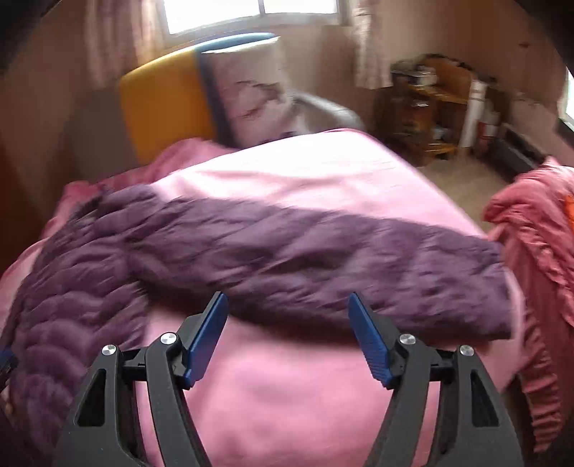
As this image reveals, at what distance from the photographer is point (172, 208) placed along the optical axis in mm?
267

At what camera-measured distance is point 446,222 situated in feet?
0.786

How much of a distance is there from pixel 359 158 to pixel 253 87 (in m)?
0.624

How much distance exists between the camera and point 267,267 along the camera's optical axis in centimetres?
19.2

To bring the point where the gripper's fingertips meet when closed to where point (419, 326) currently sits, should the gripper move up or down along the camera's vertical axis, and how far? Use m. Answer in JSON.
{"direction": "down", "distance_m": 0.029}

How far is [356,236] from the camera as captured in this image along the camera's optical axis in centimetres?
20.1

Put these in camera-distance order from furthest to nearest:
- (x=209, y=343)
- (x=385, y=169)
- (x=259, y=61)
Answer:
(x=259, y=61) > (x=385, y=169) > (x=209, y=343)

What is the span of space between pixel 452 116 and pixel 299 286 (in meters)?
1.728

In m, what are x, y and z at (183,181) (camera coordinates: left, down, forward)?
(0.188, -0.107, 0.357)

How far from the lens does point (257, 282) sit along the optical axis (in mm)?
185

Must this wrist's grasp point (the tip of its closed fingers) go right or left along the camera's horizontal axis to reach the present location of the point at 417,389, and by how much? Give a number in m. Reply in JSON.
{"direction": "right", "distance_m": 0.038}

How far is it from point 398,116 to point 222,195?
148.6 centimetres

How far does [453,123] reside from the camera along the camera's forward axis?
1083mm

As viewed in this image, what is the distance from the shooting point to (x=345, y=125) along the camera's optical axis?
1.969 feet

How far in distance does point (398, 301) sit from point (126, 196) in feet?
1.348

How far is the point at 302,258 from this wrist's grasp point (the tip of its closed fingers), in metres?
0.068

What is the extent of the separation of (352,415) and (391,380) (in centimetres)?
11.1

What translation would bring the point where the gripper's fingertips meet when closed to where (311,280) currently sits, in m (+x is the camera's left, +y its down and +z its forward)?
(-0.019, -0.004, 0.051)

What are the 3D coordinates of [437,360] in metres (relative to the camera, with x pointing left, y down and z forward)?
(-0.058, 0.046, 0.061)

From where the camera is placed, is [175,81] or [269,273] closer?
[269,273]

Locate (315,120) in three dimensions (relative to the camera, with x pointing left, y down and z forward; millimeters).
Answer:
(-112, -479, 786)

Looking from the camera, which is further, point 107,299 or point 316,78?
point 316,78

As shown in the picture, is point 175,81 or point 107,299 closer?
point 107,299

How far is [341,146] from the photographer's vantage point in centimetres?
37.8

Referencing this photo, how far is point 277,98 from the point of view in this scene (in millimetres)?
748

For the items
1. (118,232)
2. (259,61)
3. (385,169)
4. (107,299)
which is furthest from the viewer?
(259,61)

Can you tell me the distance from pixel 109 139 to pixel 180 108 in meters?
0.372
